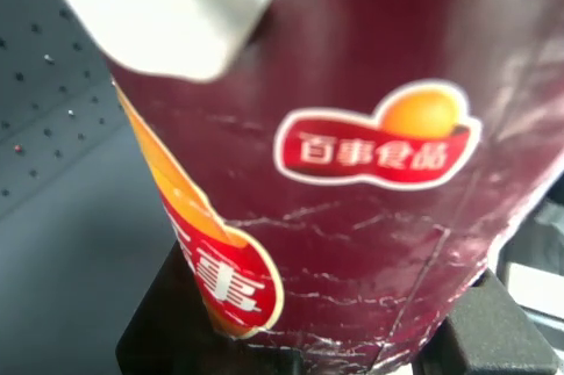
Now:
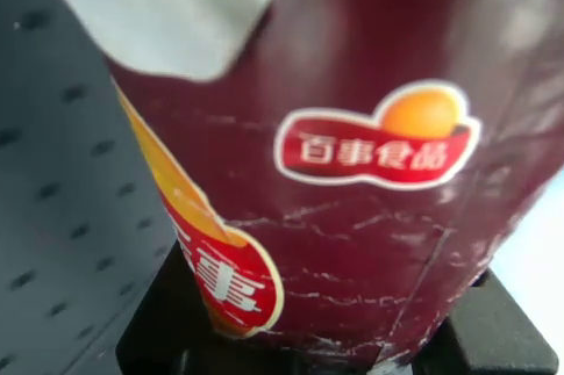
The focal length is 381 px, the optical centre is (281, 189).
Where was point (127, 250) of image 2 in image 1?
[4, 92]
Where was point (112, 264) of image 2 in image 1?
out of view
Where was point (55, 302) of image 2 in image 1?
out of view
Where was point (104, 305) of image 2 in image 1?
out of view
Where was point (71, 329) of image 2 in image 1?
out of view
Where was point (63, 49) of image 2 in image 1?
out of view
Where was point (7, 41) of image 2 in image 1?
out of view
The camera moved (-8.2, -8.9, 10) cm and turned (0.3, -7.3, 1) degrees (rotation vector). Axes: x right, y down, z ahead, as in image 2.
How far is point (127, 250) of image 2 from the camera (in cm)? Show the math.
Match in image 1: (4, 92)
Lens distortion: small
Without the rotation = (4, 92) rotated by (-0.3, 7.3, -1) degrees = (71, 106)
Parallax in y = 106 - 250 = -144 px
Pixels from centre = 106 - 189 = -83 px
Depth = (focal length * move down - pixels from centre * move ahead) / parallax = (381 * (-8.9) - (-83) * 10) / (-144) = (-3390.9 - (-830)) / (-144) = -2560.9 / (-144) = 17.8 cm
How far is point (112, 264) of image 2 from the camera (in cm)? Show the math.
Match in image 1: out of view, so can't triangulate
Depth by eye ~ 16.8 cm
